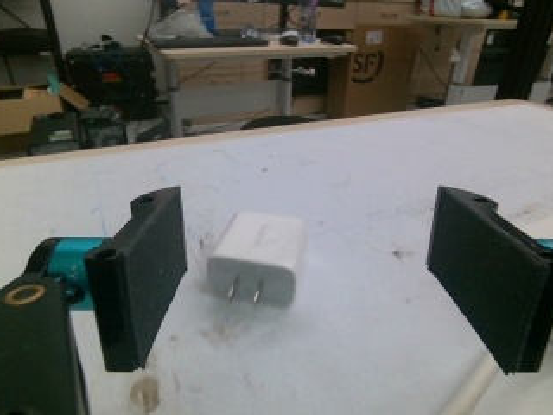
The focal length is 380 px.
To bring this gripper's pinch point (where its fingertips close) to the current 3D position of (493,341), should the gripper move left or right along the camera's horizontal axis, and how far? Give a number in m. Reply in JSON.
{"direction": "right", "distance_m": 0.039}

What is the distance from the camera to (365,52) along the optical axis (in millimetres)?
2518

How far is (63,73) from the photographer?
8.204 ft

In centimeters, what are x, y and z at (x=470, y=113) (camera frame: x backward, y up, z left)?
(-55.8, 14.1, -29.0)

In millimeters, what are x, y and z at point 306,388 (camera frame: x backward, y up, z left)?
(-160, -77, -13)

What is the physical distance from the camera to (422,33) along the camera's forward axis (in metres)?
2.616

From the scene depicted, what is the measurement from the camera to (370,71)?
259.8cm

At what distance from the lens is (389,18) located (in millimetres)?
2716

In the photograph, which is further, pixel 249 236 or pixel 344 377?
pixel 249 236

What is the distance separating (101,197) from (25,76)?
2869mm

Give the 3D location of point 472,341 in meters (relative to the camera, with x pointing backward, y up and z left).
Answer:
(-0.184, -0.066, -0.097)

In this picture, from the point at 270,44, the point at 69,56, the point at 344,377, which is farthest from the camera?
the point at 69,56

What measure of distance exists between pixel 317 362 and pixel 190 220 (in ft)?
0.476

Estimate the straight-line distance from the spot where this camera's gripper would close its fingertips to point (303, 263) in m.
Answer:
0.109

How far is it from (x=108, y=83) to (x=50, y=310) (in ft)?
9.153

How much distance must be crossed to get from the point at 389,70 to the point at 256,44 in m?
1.517

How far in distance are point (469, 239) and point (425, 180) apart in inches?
10.63

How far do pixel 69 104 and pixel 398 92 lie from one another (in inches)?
86.65

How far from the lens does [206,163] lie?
365mm

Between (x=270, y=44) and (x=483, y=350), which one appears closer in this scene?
(x=483, y=350)

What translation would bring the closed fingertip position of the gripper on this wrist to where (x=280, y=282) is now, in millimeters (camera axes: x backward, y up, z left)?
(-77, -31, 7)

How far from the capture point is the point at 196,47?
4.470 ft

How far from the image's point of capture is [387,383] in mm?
163

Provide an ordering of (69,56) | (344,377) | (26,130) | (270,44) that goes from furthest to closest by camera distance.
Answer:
(69,56) > (26,130) > (270,44) > (344,377)

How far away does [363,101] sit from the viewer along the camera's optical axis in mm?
2690

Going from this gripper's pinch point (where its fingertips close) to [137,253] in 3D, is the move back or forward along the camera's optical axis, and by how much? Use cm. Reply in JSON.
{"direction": "back", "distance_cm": 3.7}

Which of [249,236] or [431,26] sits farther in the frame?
[431,26]
